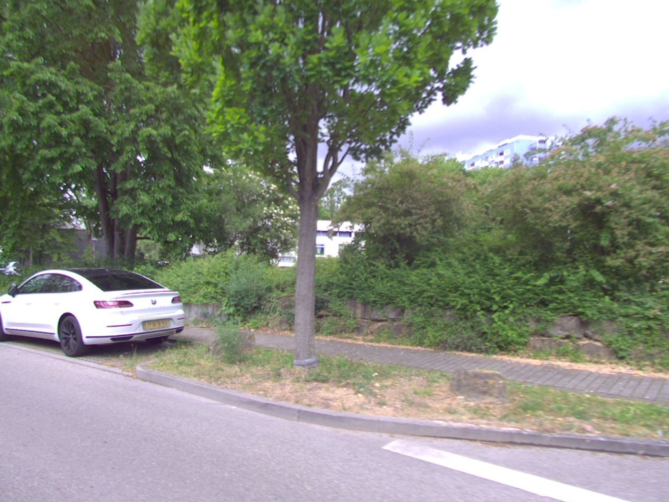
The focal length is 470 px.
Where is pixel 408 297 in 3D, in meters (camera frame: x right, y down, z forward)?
(1.30, 0.80, 8.49)

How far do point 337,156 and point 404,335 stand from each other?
364 cm

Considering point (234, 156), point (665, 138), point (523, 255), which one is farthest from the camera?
point (523, 255)

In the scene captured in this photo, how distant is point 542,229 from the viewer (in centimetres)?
827

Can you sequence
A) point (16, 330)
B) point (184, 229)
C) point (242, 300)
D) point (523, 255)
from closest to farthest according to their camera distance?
point (523, 255) → point (16, 330) → point (242, 300) → point (184, 229)

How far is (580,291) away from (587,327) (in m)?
0.52

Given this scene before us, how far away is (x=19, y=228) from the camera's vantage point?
16469 mm

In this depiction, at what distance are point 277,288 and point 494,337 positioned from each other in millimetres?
5035

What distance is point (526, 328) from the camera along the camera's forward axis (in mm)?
7327

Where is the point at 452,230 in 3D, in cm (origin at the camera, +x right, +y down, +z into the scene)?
(221, -37, 911)

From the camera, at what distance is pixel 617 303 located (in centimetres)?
672

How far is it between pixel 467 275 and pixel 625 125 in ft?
10.6

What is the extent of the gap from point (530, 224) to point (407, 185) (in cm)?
247

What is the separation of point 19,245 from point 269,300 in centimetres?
1167

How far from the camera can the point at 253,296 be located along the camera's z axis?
34.1 feet

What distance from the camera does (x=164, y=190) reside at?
12.9m

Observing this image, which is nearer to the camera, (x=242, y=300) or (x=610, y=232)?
(x=610, y=232)

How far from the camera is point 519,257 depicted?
26.1 feet

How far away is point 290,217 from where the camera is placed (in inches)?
597

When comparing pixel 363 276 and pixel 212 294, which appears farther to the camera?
pixel 212 294

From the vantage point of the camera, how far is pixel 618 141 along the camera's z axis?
6919 mm

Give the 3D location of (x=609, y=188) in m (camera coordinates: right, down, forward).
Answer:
(3.57, -0.79, 6.48)

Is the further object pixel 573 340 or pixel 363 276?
pixel 363 276
